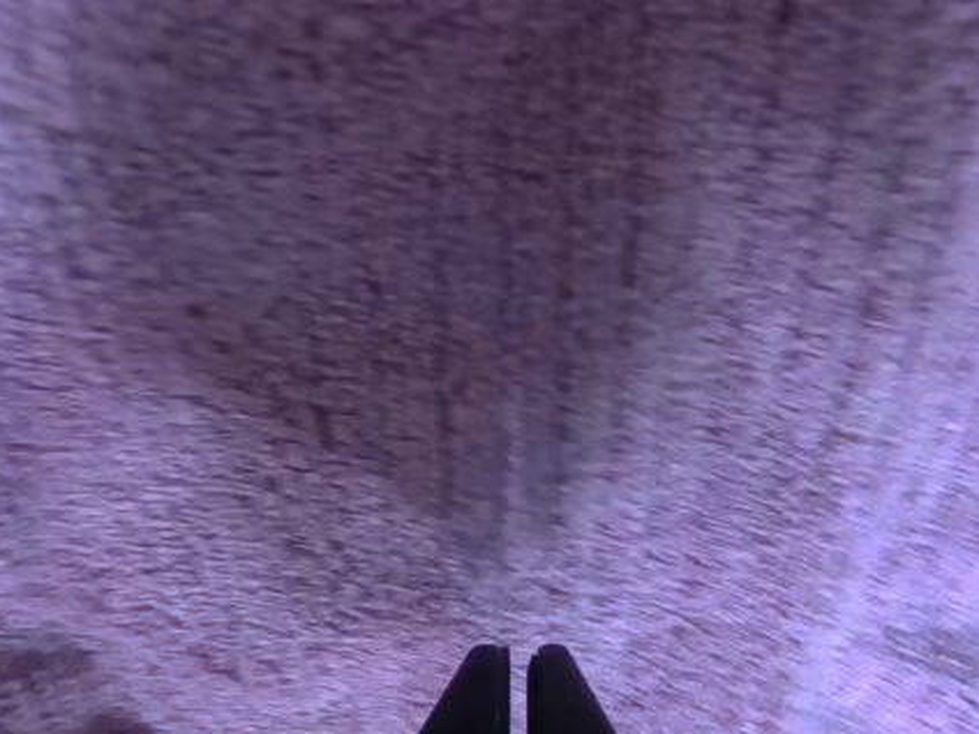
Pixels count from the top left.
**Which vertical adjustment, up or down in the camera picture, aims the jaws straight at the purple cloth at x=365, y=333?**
up

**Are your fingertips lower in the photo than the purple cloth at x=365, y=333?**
yes

